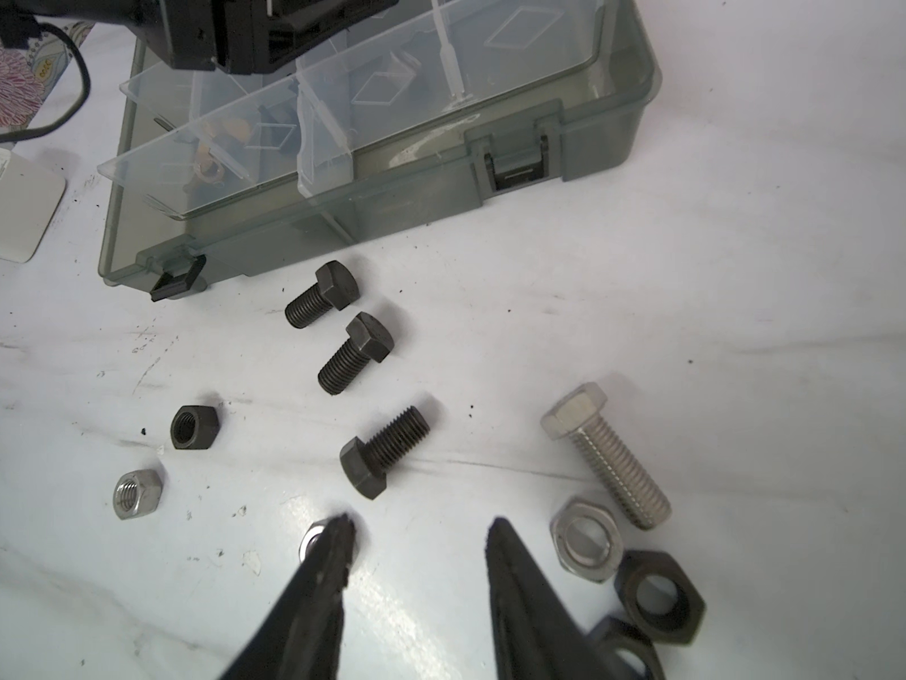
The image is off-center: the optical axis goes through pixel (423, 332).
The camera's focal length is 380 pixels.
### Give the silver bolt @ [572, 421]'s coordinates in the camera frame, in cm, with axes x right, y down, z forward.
[6.0, 3.5, 14.2]

